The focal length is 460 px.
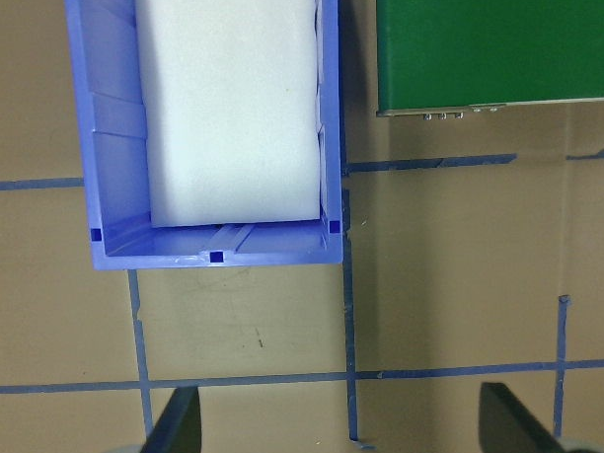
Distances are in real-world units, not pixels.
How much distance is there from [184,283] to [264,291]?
9.1 centimetres

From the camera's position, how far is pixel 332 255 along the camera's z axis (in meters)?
0.36

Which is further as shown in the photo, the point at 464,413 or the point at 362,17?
the point at 464,413

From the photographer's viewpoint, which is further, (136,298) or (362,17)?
(136,298)

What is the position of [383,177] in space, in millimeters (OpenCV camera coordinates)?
(87, -53, 489)

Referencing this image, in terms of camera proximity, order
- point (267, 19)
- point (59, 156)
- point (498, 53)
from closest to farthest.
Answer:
point (498, 53)
point (267, 19)
point (59, 156)

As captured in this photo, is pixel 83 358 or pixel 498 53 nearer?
pixel 498 53

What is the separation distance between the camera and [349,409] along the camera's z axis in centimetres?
53.2

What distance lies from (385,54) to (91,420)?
52.1 centimetres

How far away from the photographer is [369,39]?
467 mm

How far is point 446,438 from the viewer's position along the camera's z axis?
53.5 cm

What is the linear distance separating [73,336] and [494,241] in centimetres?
48.7

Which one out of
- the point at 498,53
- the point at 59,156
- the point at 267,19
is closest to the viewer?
the point at 498,53

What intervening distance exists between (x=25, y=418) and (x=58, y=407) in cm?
4.6

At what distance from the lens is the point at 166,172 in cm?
45.5

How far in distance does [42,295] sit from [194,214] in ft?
0.71

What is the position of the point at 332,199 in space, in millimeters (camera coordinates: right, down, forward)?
(23, -21, 356)

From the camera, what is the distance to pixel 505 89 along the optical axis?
0.40 metres

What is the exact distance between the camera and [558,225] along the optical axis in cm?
49.3

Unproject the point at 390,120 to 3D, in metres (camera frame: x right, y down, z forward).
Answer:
(0.092, -0.111, 0.479)

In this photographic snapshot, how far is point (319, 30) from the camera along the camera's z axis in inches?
14.93

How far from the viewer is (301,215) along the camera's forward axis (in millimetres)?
460

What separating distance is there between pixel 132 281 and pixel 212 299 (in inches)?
3.62
